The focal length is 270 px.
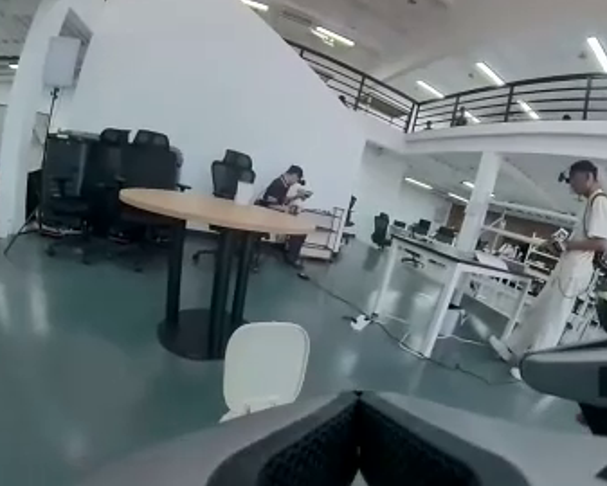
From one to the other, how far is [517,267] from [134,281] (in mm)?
2877

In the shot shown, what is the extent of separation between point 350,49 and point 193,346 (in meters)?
7.842

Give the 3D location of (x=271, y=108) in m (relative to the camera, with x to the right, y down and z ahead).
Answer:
(-0.400, -1.540, 3.030)

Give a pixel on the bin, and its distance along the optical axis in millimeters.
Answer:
(265, 368), 533 millimeters

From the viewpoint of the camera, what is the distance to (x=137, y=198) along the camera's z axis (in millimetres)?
983

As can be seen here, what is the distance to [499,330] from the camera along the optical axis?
2299 mm

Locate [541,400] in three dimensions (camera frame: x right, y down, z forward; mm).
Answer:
(1520, 1028, 1191)

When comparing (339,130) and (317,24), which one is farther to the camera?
(317,24)

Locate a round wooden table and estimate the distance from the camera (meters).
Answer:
[218, 218], 0.916 meters

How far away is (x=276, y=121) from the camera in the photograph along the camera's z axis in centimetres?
307.8

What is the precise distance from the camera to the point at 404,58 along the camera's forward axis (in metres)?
5.548

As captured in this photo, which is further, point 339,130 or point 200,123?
point 339,130

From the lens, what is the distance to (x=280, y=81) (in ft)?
9.820

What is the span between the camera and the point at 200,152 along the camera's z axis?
112.86 inches

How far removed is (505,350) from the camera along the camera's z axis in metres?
1.752

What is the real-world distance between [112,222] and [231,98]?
175.3 centimetres

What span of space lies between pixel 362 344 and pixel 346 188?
7.901 feet

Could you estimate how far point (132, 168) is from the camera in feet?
7.156

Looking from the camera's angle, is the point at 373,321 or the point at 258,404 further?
the point at 373,321
